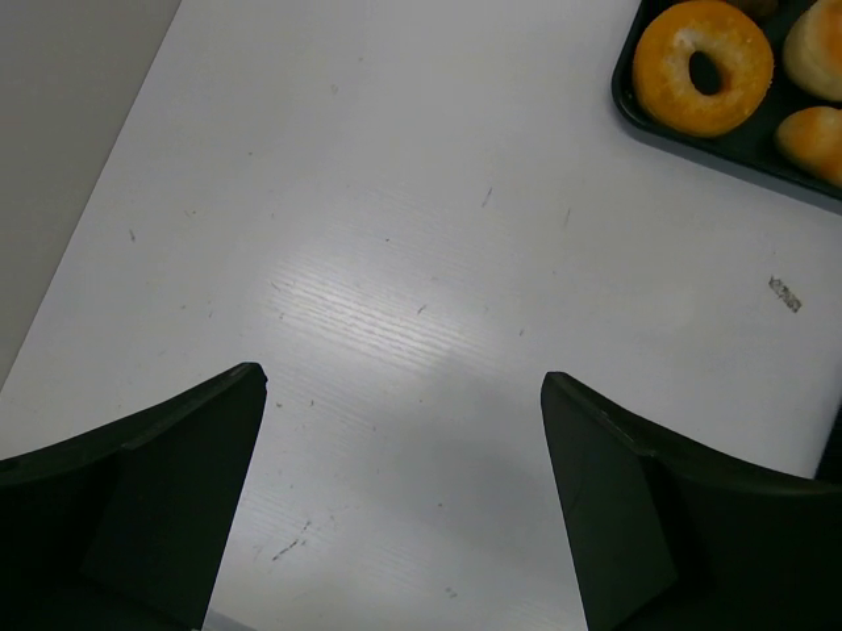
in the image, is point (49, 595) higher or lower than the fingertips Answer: In the image, point (49, 595) appears lower than the fingertips.
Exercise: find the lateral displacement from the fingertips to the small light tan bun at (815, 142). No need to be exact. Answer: Taken left-right from the claw, the small light tan bun at (815, 142) is located 0.29 m to the right.
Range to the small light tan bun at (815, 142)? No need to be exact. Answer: The small light tan bun at (815, 142) lies at roughly 0.37 m from the camera.
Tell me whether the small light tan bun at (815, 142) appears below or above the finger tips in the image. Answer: In the image, the small light tan bun at (815, 142) is above the finger tips.
